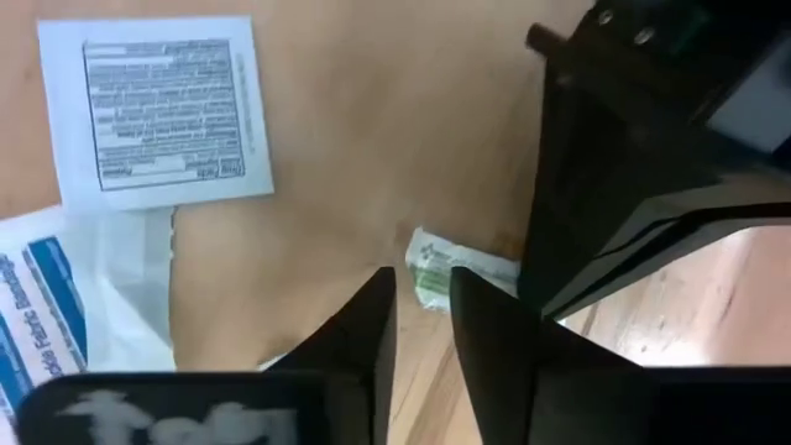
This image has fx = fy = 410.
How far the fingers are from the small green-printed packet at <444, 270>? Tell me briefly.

roughly 0.6 inches

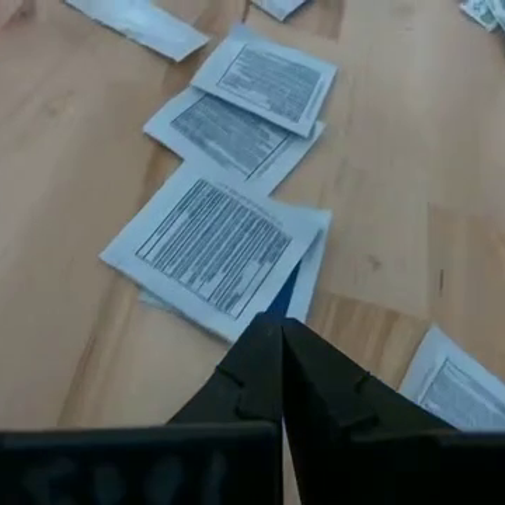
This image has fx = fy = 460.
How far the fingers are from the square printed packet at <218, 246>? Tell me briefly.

roughly 1.7 inches

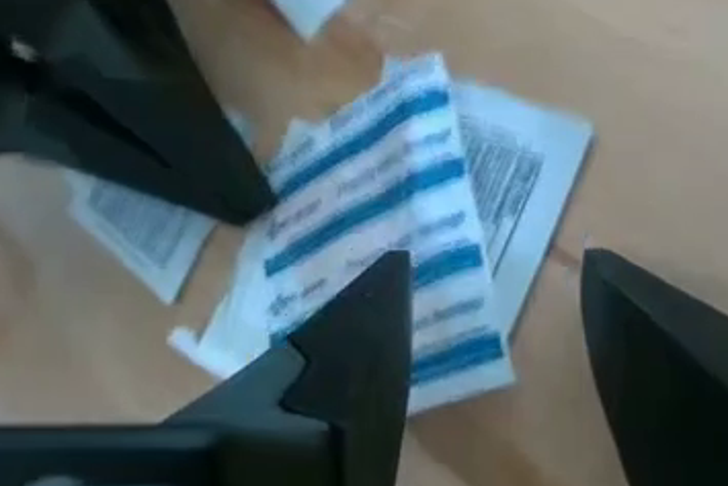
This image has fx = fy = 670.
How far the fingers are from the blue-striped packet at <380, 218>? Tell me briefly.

roughly 1.5 inches

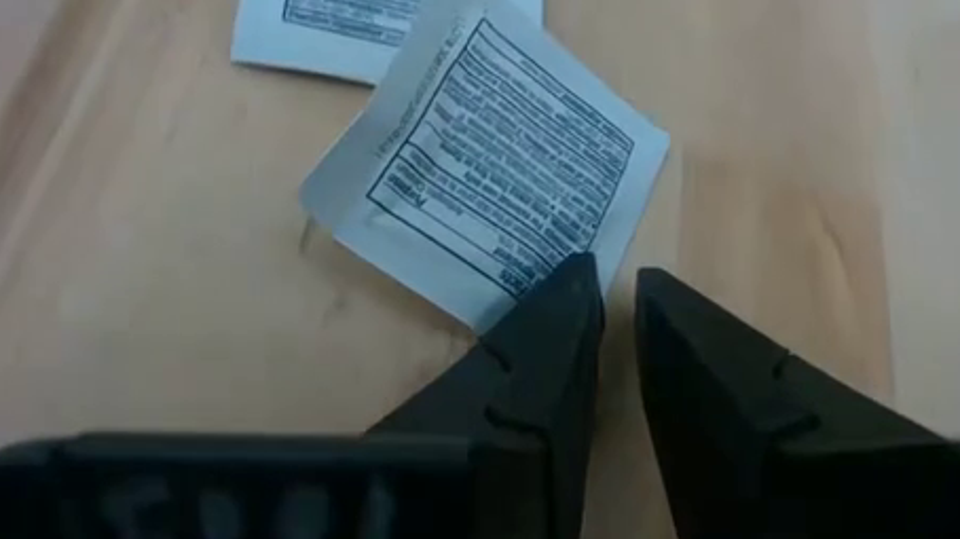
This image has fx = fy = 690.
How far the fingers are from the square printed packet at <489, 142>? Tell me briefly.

roughly 1.2 inches

